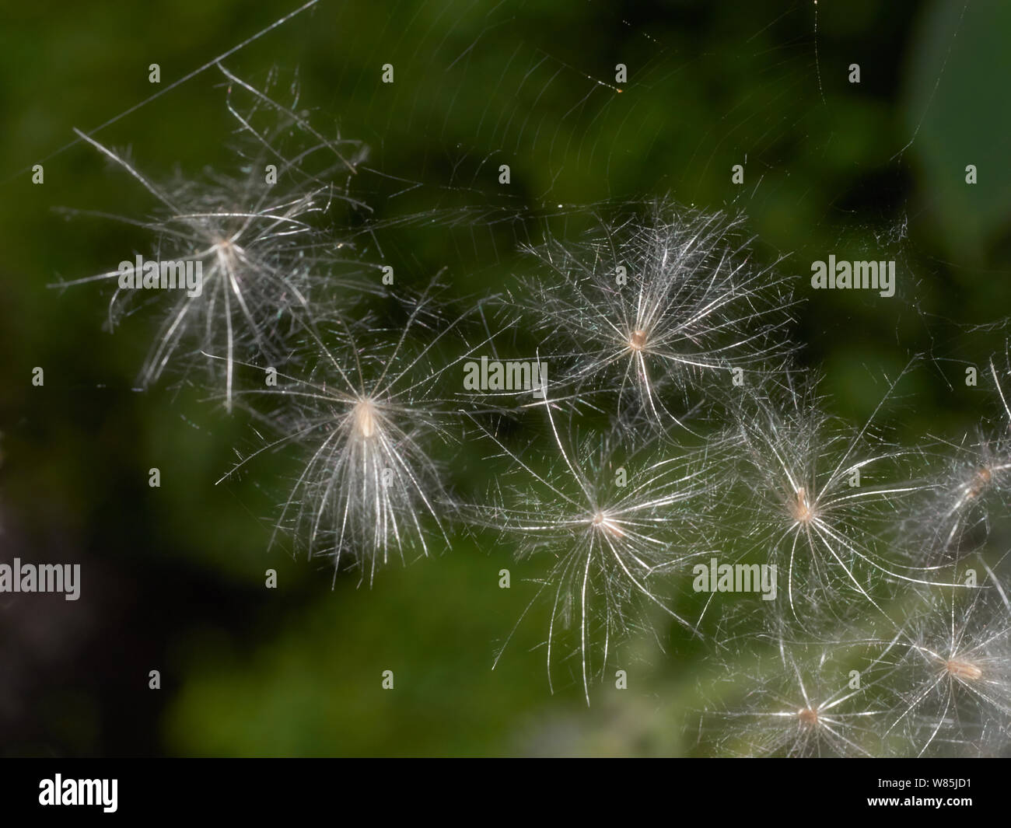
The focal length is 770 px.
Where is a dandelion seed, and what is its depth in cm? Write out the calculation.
Pixel: (238, 255)
Edge pixels: (141, 382), (337, 148)
Apparent size = sqrt((337 - 141)**2 + (382 - 148)**2) = 305 px
True size ~ 2.2 cm
Depth = focal length * true size / apparent size = 770 * 2.2 / 305 = 5.6 cm
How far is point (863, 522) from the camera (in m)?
0.057
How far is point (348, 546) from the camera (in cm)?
5.7
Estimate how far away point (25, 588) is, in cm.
6.0
